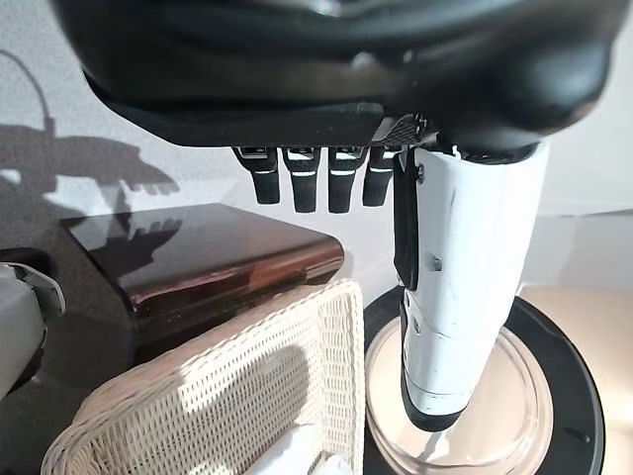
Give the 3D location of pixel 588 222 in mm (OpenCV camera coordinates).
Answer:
(953, -38, 1140)

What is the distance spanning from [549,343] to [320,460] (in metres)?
0.388

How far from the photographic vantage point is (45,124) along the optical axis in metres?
0.461

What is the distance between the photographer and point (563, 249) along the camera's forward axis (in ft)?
3.446

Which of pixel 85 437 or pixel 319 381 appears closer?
pixel 85 437

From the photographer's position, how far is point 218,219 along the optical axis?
0.540m

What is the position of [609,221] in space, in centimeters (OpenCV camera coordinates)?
(99.5, -4.0, 110.3)

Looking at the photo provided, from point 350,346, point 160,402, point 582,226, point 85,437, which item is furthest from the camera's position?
point 582,226

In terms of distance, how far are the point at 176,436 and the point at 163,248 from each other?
20.3cm

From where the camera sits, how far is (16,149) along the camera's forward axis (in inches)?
17.56

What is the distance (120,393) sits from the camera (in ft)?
0.754

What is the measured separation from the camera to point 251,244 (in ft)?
1.366

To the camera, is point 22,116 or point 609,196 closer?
point 22,116

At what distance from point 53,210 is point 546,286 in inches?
45.71

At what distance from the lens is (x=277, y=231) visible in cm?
48.6

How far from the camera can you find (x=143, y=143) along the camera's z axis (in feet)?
1.798

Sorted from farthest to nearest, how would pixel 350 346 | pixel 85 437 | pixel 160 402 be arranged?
pixel 350 346 > pixel 160 402 > pixel 85 437

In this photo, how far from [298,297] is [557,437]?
40.3cm

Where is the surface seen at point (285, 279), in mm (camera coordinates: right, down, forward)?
(-48, 58, 394)

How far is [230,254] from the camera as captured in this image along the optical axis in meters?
0.379

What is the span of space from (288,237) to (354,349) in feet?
0.582

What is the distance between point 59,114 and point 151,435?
46.1cm

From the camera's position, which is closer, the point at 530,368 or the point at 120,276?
the point at 120,276
